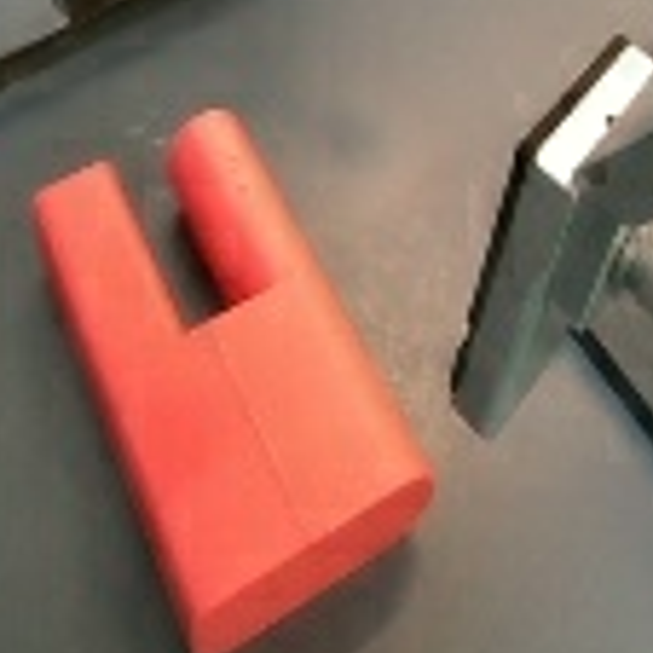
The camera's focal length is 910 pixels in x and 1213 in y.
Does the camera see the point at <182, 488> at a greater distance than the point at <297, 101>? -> nope
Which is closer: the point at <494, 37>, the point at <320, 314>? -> the point at <320, 314>
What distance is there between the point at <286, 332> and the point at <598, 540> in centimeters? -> 8.5 centimetres
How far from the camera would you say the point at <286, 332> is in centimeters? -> 22.0 centimetres
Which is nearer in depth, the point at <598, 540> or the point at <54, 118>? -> the point at <598, 540>
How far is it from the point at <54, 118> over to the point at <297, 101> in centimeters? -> 7.7 centimetres
